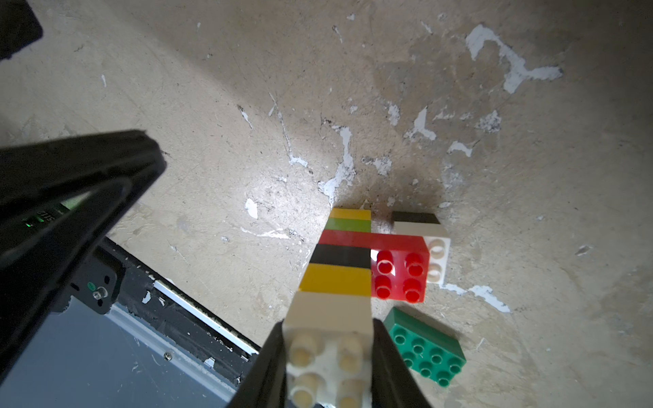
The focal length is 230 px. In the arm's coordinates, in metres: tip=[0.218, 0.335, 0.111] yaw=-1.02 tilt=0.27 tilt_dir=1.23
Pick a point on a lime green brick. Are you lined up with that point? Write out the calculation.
Lime green brick: pixel (361, 225)
Spot straight below the gripper: (326, 333)
Error right in the picture ≈ 0.012 m
Error up in the picture ≈ 0.019 m
Picture right, in the arm's axes = (cos(yaw), sin(yaw)) = (cos(-1.02), sin(-1.02)) = (0.523, -0.852)
Picture up, in the arm's axes = (-sin(yaw), cos(yaw)) = (0.852, 0.523)
Move = error right * picture right + error up * picture up = 0.012 * (0.523, -0.852) + 0.019 * (0.852, 0.523) = (0.022, 0.000) m
Target = tip + move = (0.218, 0.335) + (0.022, 0.000) = (0.240, 0.335) m
Length of the move = sqrt(0.022^2 + 0.000^2) = 0.022 m
Lined up (within 0.02 m)? 0.022 >= 0.02, so no
